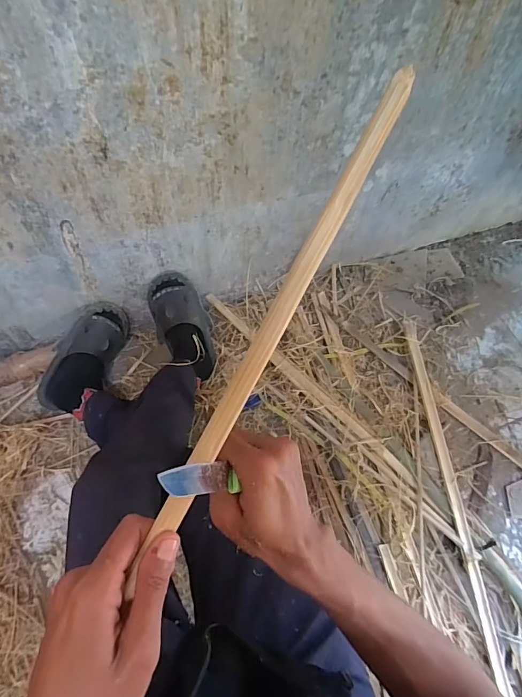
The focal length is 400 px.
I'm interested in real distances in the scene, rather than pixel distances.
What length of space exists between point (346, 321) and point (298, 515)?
0.913 metres

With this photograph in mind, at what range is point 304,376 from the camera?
1.050m

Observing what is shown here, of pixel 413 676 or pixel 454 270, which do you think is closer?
pixel 413 676

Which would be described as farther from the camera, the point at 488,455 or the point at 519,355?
the point at 519,355

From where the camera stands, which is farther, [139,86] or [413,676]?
[139,86]

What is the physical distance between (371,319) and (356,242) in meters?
0.249

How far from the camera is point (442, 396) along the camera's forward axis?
1.075m

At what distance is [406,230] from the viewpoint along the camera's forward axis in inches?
51.68

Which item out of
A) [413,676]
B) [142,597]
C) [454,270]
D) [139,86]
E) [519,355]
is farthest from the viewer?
[454,270]

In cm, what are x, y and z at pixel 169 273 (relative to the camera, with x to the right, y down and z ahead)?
(-23.2, -18.9, 102.4)

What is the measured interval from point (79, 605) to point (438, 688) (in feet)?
0.996

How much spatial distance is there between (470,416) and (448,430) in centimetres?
7.0

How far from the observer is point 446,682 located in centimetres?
33.7

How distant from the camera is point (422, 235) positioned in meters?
1.368

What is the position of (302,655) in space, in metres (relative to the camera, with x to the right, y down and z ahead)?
(0.051, 0.376, 0.496)

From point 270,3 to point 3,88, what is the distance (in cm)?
42.3

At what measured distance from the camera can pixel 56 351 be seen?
0.998m

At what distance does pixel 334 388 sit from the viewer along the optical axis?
41.22 inches

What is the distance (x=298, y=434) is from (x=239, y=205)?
0.566 m

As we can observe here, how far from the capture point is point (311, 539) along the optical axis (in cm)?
33.4

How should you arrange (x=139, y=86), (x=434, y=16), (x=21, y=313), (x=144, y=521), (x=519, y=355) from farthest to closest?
(x=519, y=355) → (x=21, y=313) → (x=434, y=16) → (x=139, y=86) → (x=144, y=521)

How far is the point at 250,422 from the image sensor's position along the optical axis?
3.357 feet

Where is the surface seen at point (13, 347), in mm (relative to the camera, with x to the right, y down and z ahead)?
(-646, -3, 1053)
